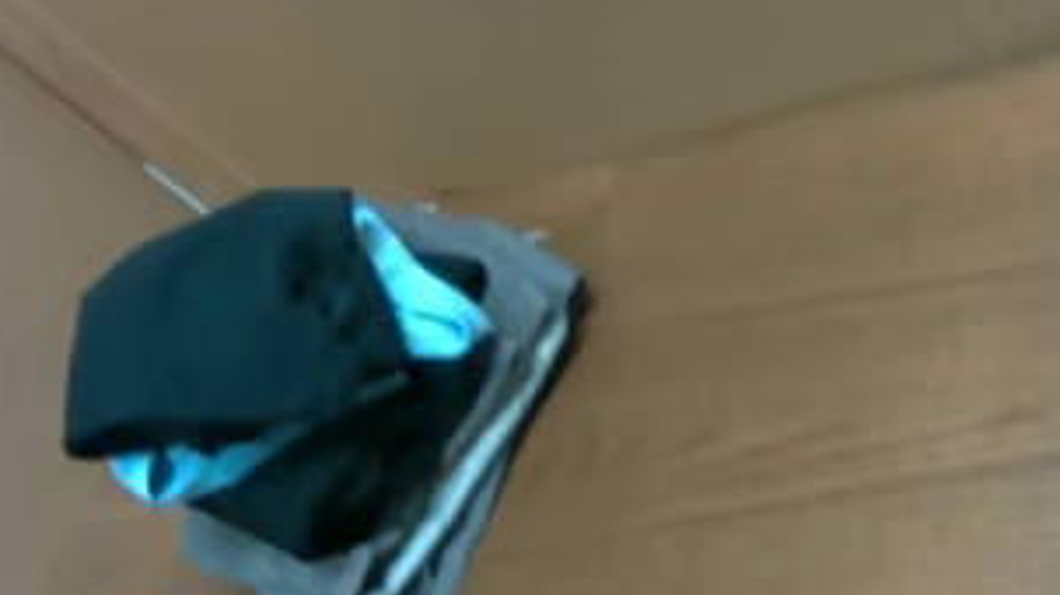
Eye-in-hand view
- Where along the depth axis is the dark fabric seen at column 239, row 327, counting from the camera? No need to be exact.
- That's 0.65m.
- I'm curious how wide the dark fabric seen at column 239, row 327 is. No need to be exact.
- My estimate is 0.18m.
